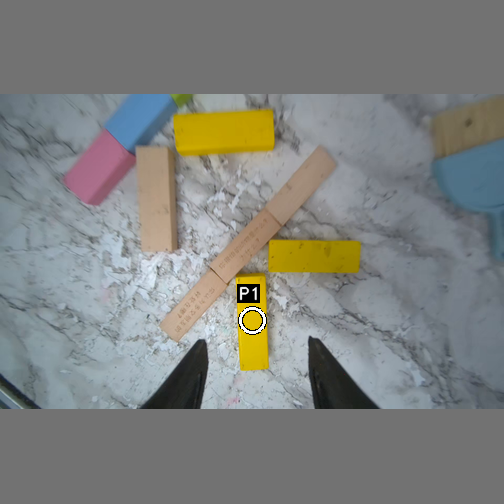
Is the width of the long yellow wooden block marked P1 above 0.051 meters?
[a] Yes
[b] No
b
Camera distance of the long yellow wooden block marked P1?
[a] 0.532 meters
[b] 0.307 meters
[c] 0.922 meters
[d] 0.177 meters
d
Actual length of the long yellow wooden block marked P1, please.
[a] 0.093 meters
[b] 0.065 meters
a
